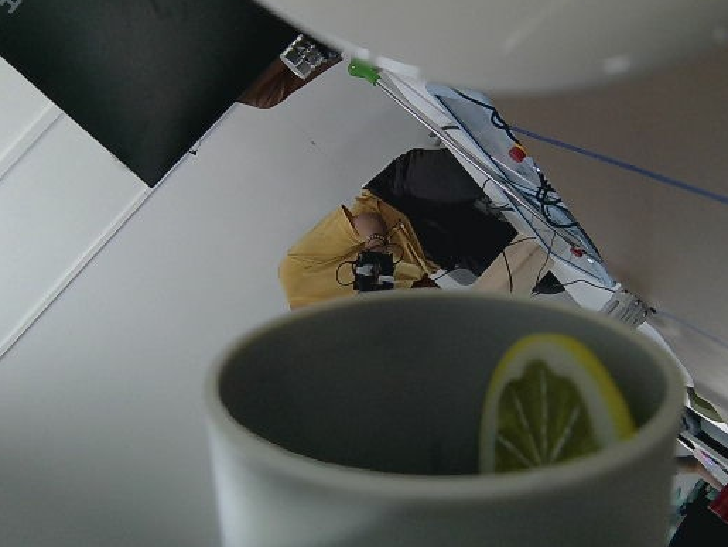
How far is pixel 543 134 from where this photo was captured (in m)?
0.757

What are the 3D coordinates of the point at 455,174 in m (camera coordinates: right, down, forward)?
(0.260, -0.280, 1.831)

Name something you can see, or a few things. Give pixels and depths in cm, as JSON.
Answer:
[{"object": "cup", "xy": [426, 510], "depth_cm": 8.7}, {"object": "lemon", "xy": [552, 413], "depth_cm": 13.7}]

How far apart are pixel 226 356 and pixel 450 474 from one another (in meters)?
0.061

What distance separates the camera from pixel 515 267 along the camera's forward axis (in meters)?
1.755

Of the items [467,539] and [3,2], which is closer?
[467,539]

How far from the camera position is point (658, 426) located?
0.115 meters

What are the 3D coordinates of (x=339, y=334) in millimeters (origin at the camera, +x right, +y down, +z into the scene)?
(-6, 14, 151)

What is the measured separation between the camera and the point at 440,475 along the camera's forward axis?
6.20 inches

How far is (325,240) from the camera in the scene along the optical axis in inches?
82.28

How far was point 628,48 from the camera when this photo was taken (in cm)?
12.2

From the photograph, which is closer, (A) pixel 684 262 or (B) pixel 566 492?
(B) pixel 566 492

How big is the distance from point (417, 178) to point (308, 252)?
0.428 metres

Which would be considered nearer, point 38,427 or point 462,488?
point 462,488

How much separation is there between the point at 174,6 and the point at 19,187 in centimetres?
211.4

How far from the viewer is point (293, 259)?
2.128 metres

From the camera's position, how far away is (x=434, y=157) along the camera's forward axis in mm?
1915

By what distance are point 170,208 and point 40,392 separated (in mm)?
944
